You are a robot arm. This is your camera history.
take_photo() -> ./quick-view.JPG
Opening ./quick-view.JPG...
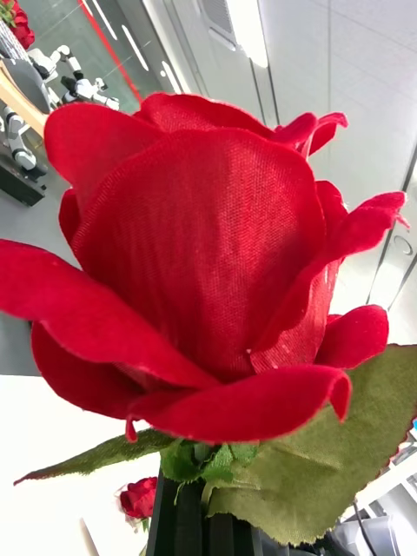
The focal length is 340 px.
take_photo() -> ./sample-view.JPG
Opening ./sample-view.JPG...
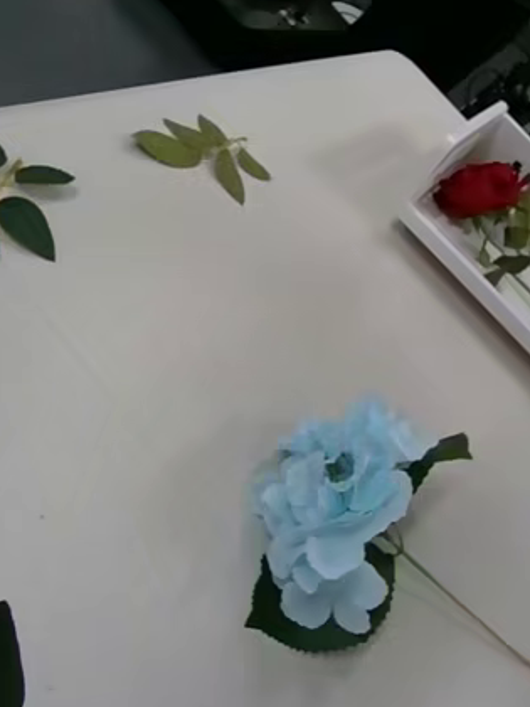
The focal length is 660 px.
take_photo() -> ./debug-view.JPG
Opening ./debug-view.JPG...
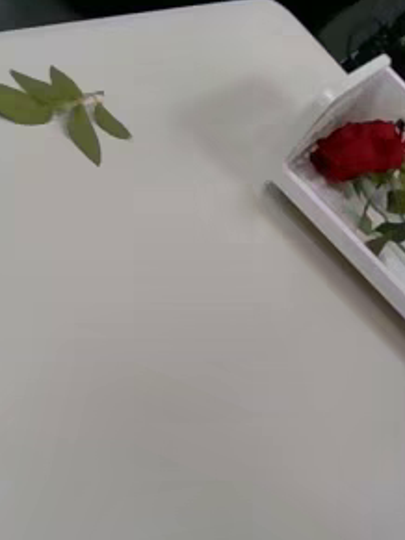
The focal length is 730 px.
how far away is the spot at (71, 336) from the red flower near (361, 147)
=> roughly 47 cm
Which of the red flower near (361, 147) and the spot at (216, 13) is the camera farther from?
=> the spot at (216, 13)
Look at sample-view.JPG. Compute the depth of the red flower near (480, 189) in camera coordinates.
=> roughly 81 cm
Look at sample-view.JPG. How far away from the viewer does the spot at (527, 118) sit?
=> roughly 125 cm
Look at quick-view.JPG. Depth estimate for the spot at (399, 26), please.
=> roughly 202 cm
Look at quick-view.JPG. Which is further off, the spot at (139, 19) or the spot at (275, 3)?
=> the spot at (139, 19)
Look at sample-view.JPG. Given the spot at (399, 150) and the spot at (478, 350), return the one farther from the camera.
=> the spot at (399, 150)
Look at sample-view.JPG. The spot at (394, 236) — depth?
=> roughly 77 cm
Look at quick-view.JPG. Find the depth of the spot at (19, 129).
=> roughly 302 cm
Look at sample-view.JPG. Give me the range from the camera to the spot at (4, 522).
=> roughly 39 cm
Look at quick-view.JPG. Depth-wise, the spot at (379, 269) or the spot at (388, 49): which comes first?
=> the spot at (388, 49)
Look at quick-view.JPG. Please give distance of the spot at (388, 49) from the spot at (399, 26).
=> roughly 15 cm
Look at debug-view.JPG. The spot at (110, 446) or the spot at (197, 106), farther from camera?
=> the spot at (197, 106)
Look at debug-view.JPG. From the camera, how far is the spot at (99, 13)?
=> roughly 222 cm
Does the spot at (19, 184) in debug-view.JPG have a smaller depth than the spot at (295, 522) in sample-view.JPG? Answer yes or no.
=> no
